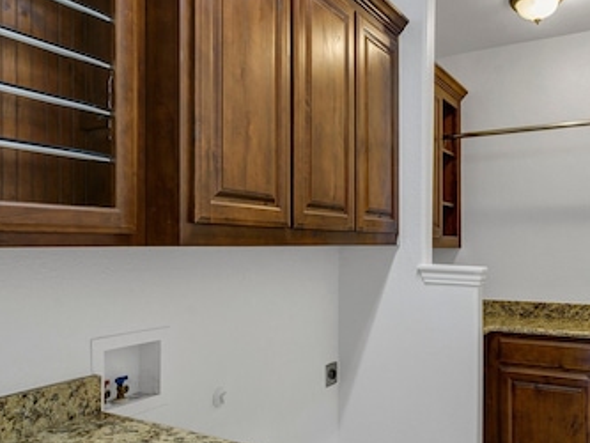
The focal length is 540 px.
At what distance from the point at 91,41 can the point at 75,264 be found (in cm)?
58

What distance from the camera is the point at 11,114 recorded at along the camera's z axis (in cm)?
131

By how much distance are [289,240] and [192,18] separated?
0.70m

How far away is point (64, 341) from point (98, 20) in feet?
2.65

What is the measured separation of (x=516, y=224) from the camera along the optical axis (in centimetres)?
342

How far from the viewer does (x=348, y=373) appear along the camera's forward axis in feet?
8.53

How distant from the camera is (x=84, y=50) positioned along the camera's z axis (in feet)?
4.40

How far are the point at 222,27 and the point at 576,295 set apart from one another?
2.76m

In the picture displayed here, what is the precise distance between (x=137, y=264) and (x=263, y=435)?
36.2 inches

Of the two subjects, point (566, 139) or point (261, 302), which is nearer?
point (261, 302)

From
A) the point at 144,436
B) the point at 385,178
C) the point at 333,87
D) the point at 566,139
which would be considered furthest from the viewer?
the point at 566,139

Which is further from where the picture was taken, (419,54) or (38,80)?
(419,54)

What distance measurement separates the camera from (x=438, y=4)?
9.58 ft

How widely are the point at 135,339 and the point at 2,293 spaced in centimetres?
42

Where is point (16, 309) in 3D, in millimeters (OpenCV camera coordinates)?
(-672, 216, 1379)

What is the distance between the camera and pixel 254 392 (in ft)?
6.90

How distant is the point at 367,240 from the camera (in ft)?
7.27

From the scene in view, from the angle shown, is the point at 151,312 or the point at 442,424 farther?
the point at 442,424

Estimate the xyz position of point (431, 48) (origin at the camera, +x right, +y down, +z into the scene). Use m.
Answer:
(0.64, -0.80, 2.52)

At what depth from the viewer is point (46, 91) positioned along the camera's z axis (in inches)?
53.3

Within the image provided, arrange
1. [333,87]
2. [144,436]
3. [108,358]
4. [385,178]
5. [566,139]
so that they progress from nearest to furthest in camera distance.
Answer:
[144,436]
[108,358]
[333,87]
[385,178]
[566,139]

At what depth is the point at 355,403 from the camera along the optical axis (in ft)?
8.47

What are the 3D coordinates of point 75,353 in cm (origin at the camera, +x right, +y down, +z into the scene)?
(-58, 36, 150)
